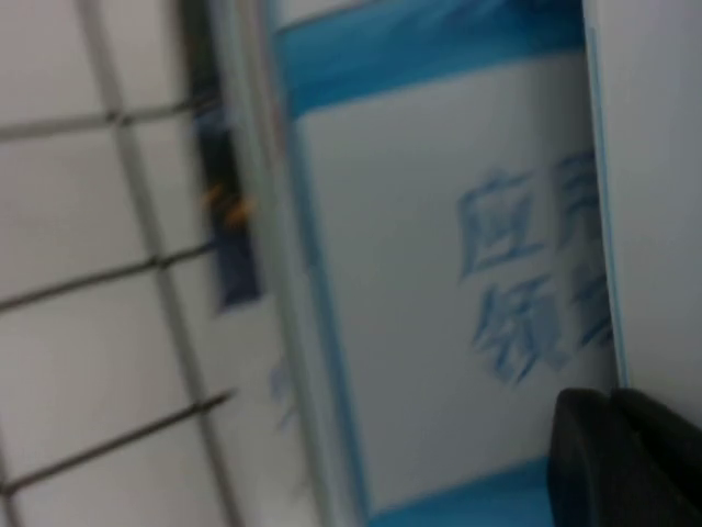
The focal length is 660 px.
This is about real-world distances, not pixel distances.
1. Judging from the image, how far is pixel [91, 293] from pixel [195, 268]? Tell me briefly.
Going straight from pixel [91, 293] to pixel [195, 268] covers 0.031 m.
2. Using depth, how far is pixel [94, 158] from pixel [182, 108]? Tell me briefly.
Straight-line distance, pixel [94, 158] to pixel [182, 108]: 0.033 m.
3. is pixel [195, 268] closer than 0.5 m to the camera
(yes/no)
yes
